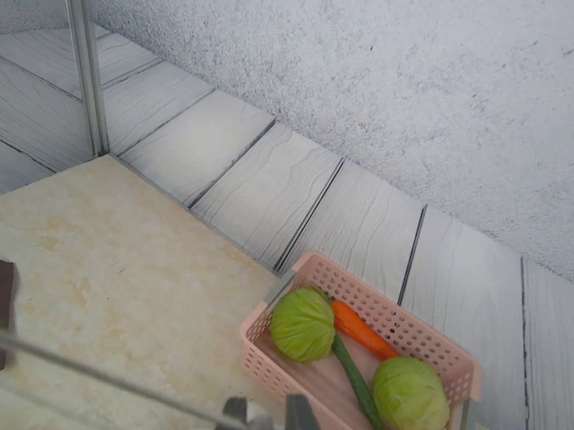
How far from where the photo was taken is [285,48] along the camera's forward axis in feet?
2.50

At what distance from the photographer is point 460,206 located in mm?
733

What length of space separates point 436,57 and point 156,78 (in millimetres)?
698

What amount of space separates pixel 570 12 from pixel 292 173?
1.599 ft

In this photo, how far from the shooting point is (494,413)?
48.9cm

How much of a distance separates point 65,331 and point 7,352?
62mm

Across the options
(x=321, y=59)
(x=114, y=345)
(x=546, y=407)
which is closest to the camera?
(x=114, y=345)

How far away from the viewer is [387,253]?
617 millimetres

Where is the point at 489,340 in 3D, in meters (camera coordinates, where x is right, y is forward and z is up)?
(0.329, 0.551, -0.192)

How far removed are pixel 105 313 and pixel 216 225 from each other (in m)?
0.23

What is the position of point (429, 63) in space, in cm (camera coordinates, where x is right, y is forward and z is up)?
(25.4, 60.5, 25.3)

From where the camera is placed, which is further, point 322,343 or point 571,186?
point 571,186

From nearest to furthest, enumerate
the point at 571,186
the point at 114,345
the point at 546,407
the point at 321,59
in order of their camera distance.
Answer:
1. the point at 114,345
2. the point at 546,407
3. the point at 571,186
4. the point at 321,59

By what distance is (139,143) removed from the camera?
69.7 cm

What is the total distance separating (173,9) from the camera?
884 mm

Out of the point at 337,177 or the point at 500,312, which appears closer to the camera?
the point at 500,312

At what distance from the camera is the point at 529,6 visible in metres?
0.51

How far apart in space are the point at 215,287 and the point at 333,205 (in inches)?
11.45

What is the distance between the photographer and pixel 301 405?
0.09 m

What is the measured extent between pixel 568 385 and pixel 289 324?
1.516ft

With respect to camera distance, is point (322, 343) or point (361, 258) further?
point (361, 258)

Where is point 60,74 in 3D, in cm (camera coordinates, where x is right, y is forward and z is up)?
(-53.3, 73.0, 30.7)

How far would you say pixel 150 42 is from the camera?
99.6 centimetres
